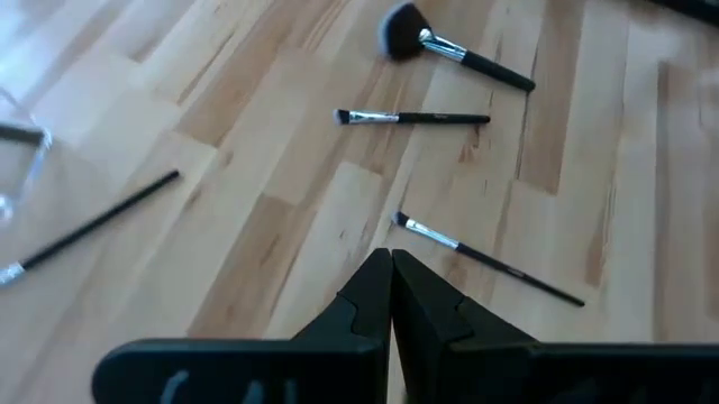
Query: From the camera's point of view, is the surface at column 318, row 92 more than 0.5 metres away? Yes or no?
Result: No
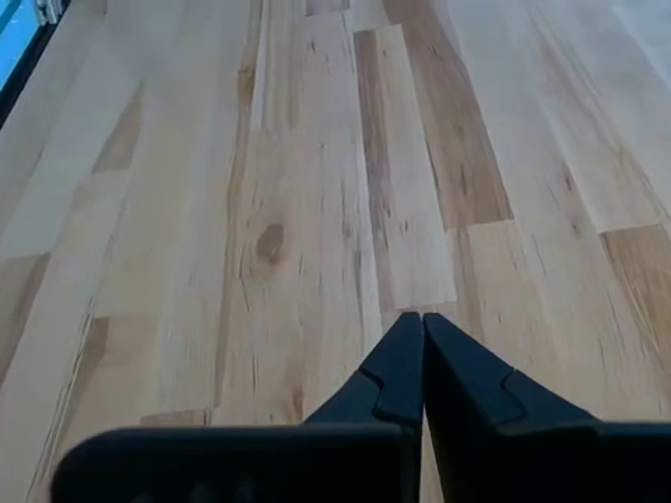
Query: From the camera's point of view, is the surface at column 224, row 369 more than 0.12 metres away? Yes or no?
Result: Yes
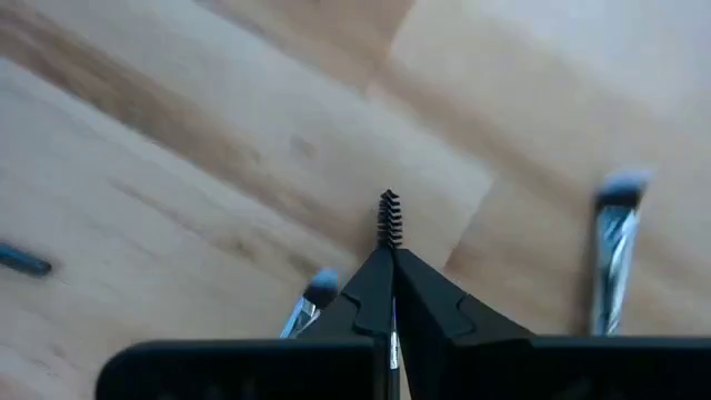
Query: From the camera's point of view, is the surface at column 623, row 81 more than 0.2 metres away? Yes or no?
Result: No
